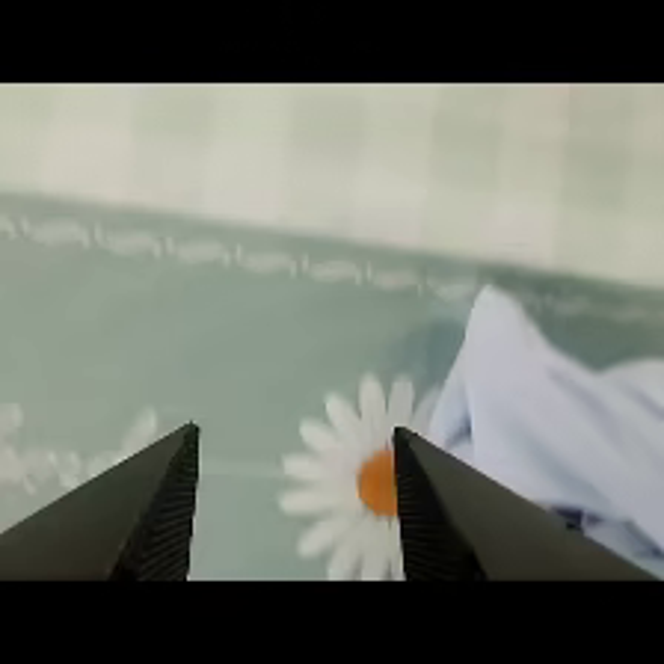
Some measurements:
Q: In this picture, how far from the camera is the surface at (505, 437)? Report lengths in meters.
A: Roughly 0.378 meters.
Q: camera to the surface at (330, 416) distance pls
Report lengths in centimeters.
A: Roughly 37.1 centimeters.
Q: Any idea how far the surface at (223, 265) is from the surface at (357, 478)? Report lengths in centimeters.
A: Roughly 13.1 centimeters.
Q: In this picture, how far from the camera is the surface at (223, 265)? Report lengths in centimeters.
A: Roughly 36.3 centimeters.
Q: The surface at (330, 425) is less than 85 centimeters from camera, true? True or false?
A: True.
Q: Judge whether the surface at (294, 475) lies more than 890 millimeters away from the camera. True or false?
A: False.
